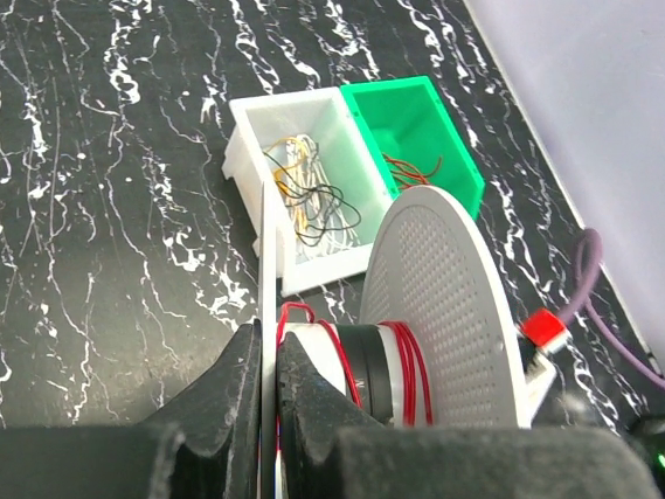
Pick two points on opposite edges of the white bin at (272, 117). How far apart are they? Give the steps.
True size: about 18.9 cm
Edges: (264, 95), (350, 275)
Size in pixels = sqrt((350 - 264)^2 + (275 - 95)^2) = 199 px
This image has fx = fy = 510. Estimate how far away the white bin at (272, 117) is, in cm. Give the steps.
Depth = focal length * true size / size in pixels = 510 * 18.9 / 199 = 48.4 cm
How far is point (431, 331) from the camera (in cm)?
18.2
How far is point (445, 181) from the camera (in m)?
0.562
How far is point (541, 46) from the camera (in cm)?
71.6
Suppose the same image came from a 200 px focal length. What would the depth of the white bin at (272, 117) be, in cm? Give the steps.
Depth = focal length * true size / size in pixels = 200 * 18.9 / 199 = 19.0 cm
